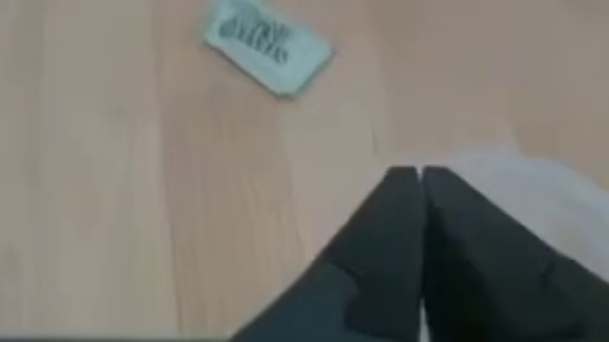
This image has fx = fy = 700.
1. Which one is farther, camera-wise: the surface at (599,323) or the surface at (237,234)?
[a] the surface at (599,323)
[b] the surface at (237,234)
b
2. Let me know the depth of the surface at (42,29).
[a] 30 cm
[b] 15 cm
a
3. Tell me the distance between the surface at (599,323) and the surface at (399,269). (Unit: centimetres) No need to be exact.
2 cm.
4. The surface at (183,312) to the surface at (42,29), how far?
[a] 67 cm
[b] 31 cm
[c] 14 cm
c
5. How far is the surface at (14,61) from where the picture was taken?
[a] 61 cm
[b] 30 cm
b
